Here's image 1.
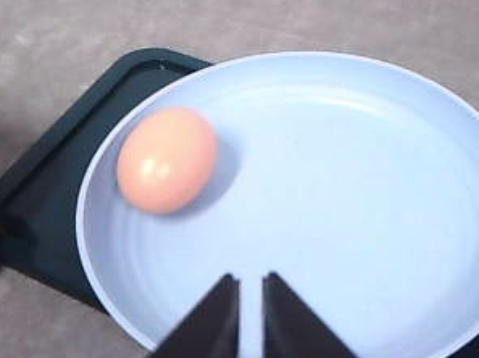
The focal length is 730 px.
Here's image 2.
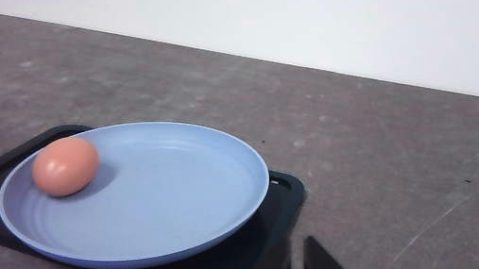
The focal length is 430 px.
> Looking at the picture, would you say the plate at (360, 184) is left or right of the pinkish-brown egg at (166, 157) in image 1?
right
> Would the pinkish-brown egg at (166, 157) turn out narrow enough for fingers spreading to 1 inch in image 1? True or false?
False.
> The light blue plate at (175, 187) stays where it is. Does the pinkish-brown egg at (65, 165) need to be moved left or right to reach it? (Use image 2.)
right
